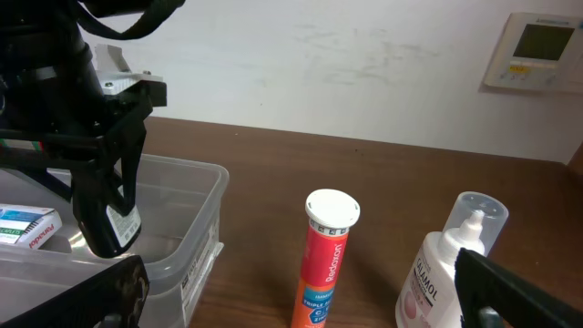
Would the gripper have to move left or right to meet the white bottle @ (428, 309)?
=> Right.
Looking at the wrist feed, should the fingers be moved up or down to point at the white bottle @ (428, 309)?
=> Down.
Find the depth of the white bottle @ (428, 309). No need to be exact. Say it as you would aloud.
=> Twenty-two centimetres.
